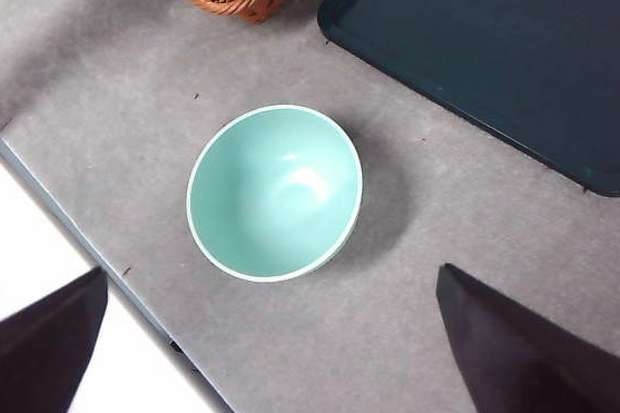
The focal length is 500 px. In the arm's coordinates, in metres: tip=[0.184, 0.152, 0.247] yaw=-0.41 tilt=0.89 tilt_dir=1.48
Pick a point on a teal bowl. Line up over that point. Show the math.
Teal bowl: at (275, 189)
Going straight down, the gripper lands at: (399, 360)
Error right in the image ≈ -0.078 m
Error up in the image ≈ 0.119 m
Image right, in the arm's axes = (cos(yaw), sin(yaw)) = (cos(-0.41), sin(-0.41)) = (0.917, -0.399)
Image up, in the arm's axes = (-sin(yaw), cos(yaw)) = (0.399, 0.917)
Move = error right * image right + error up * image up = -0.078 * (0.917, -0.399) + 0.119 * (0.399, 0.917) = (-0.024, 0.140) m
Target = tip + move = (0.184, 0.152) + (-0.024, 0.140) = (0.160, 0.292) m
Length of the move = sqrt((-0.024)^2 + 0.140^2) = 0.142 m
Lined up before moving (within 0.02 m)? 0.142 >= 0.02, so no
